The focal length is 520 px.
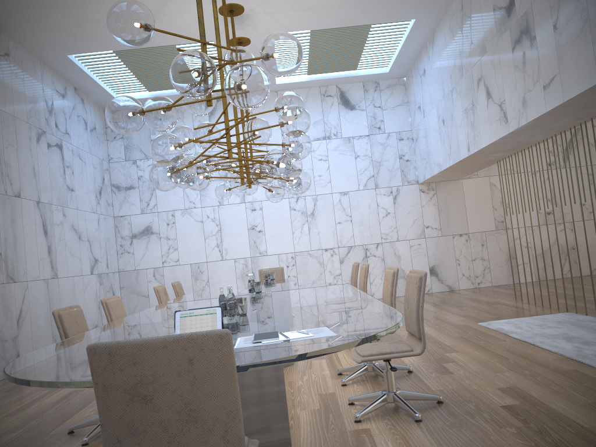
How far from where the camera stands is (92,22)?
7.76m

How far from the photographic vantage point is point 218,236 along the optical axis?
11.7 meters

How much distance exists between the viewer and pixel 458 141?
29.1 ft

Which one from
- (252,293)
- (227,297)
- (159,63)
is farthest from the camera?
(159,63)

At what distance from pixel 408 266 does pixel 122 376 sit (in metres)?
10.4

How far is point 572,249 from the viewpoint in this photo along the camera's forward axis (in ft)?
38.6

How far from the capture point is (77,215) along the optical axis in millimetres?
9750

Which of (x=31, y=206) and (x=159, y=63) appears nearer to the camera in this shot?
(x=31, y=206)

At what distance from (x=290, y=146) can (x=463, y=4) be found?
491 cm

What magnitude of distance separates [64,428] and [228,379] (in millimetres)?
3210

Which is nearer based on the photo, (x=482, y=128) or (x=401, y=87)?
(x=482, y=128)

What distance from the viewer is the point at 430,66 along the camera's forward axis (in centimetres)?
999

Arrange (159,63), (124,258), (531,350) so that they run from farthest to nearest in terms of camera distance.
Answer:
(124,258) > (159,63) > (531,350)

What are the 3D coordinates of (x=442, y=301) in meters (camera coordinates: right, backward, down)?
(2.76, -9.90, 1.50)

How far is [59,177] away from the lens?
9.15 m

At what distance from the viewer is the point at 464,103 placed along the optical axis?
840cm

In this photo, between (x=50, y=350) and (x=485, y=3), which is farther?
(x=485, y=3)

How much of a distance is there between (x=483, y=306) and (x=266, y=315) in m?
6.22

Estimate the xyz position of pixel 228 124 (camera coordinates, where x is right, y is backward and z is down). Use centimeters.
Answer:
(-64, -473, -90)

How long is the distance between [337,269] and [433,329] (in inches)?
190

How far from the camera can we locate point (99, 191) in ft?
36.2

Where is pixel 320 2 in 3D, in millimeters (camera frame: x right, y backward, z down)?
(343, -7891, -3386)

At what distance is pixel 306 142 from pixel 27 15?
5166 millimetres
